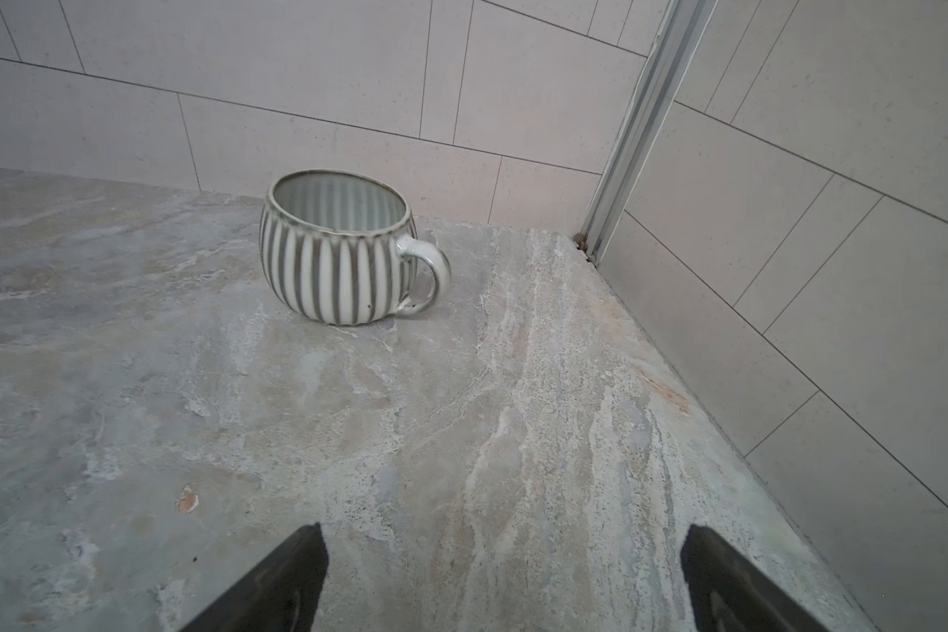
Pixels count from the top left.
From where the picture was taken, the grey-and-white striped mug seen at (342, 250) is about 22 cm away.
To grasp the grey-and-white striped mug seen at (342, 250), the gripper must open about 10 cm.
